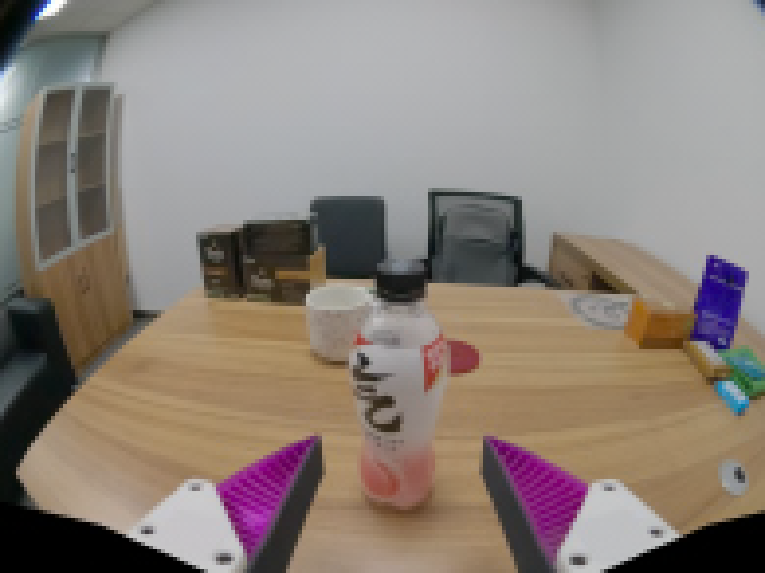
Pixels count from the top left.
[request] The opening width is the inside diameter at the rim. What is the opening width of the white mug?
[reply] Around 3 inches.
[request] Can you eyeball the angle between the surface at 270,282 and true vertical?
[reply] Around 0 degrees.
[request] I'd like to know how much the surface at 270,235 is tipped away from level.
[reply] Around 89 degrees.
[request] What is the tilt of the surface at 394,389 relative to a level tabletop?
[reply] Around 86 degrees.
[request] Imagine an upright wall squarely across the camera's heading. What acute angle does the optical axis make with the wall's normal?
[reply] Around 21 degrees.
